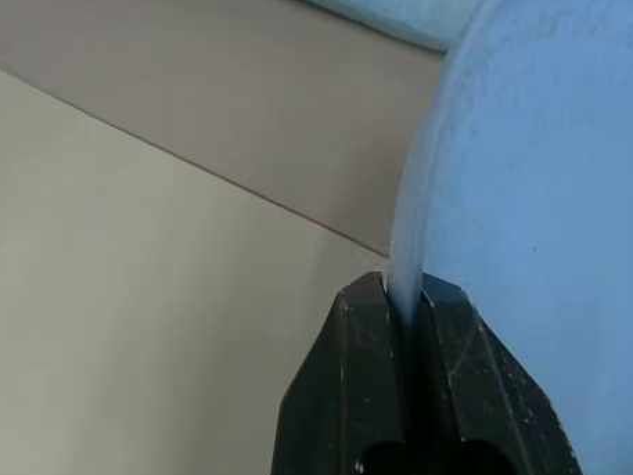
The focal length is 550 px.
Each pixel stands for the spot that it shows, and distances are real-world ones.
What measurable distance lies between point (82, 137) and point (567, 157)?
0.583 ft

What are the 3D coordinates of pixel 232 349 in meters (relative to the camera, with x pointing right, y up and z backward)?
(-0.031, -0.042, -0.205)

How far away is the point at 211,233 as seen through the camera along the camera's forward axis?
0.23m

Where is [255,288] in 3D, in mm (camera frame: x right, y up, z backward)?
(-24, -21, -222)

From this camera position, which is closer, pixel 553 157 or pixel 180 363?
pixel 553 157

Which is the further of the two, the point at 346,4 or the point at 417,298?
the point at 346,4

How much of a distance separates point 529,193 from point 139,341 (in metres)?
0.14

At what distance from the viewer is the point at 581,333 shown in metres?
0.13

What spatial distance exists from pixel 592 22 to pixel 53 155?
7.39 inches

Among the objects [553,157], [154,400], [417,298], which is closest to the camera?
[417,298]

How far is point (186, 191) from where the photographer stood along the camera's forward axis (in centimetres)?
23.1

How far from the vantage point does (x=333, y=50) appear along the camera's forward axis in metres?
0.32

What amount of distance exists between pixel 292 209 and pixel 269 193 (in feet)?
0.04

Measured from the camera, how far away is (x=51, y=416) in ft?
0.55

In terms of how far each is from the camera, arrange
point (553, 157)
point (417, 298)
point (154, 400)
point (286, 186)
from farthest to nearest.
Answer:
1. point (286, 186)
2. point (154, 400)
3. point (553, 157)
4. point (417, 298)

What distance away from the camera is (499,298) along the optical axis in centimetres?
12.1

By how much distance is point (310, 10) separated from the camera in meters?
0.33

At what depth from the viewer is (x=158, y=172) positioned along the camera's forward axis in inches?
9.03

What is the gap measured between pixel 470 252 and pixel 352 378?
0.202 ft

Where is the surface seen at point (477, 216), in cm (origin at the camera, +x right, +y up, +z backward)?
(3.6, 0.5, -12.1)

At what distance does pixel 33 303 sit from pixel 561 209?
6.43 inches

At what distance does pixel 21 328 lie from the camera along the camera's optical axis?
176mm
